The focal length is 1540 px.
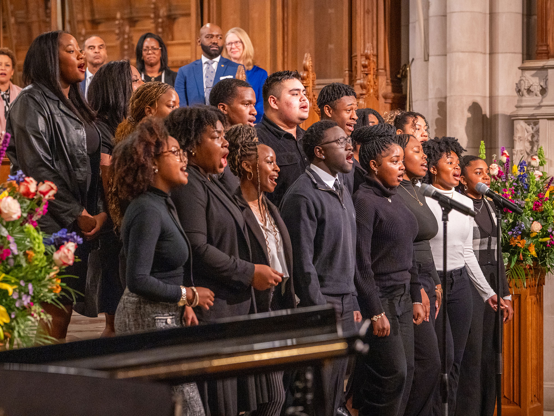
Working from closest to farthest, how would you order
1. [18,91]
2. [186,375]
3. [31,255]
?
[186,375]
[31,255]
[18,91]

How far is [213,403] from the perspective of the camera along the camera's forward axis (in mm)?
6014

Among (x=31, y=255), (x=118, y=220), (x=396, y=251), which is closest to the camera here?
(x=31, y=255)

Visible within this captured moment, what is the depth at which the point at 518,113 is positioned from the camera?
1501cm

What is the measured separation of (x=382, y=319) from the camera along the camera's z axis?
25.9 feet

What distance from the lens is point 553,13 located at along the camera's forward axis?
15.3 m

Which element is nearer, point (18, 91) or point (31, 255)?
point (31, 255)

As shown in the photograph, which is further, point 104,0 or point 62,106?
point 104,0

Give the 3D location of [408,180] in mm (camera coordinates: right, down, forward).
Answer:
(808, -170, 9427)

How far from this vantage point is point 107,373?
326 centimetres

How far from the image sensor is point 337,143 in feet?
25.3

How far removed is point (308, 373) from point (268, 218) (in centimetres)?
259

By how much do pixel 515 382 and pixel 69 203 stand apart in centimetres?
564

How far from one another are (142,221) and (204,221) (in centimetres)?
62

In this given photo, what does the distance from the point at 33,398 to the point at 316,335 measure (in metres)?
1.16

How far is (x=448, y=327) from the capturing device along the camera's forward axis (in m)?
8.83

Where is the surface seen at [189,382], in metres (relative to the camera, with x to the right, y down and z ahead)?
(-0.19, 0.38, 3.36)

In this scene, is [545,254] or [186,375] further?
[545,254]

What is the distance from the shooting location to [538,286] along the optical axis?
11996mm

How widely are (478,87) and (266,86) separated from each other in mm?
7020

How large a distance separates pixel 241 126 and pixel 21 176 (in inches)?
92.1

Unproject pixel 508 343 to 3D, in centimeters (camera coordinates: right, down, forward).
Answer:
(177, 104, 1178)

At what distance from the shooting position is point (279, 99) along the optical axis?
8.77 m
